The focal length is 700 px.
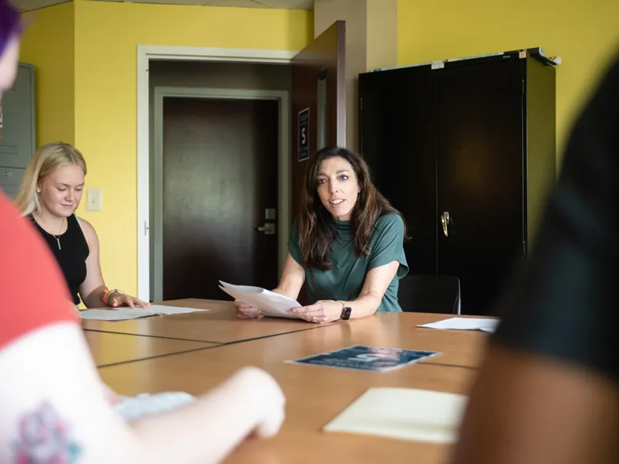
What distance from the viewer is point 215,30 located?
189 inches

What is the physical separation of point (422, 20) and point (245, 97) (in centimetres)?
213

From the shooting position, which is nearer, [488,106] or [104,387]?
[104,387]

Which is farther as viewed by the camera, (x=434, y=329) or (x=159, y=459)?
(x=434, y=329)

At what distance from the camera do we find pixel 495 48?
4.23m

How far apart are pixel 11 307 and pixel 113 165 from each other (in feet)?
14.4

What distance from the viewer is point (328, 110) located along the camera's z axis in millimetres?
4139

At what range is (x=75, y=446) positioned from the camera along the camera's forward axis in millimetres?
528

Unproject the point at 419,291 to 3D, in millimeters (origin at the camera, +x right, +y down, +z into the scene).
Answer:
(443, 241, 2807)

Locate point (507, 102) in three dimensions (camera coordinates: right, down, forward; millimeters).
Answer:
(1056, -692, 3739)

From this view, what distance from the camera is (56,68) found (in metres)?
4.73

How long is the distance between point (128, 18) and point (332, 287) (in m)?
2.96

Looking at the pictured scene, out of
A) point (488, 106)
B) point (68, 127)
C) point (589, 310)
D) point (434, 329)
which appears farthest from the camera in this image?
point (68, 127)

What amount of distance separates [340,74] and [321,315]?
2219mm

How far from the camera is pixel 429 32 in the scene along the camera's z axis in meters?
4.40

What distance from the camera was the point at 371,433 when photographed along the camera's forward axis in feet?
2.88

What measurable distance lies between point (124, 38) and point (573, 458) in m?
4.89

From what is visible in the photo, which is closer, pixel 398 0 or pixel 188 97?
pixel 398 0

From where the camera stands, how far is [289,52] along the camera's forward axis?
4.88m

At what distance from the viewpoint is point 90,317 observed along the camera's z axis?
2.14 metres

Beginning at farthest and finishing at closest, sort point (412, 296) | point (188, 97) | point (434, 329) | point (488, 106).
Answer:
point (188, 97)
point (488, 106)
point (412, 296)
point (434, 329)

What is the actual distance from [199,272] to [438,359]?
4958 millimetres

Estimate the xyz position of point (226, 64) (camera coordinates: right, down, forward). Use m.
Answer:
(-0.71, -1.42, 5.90)
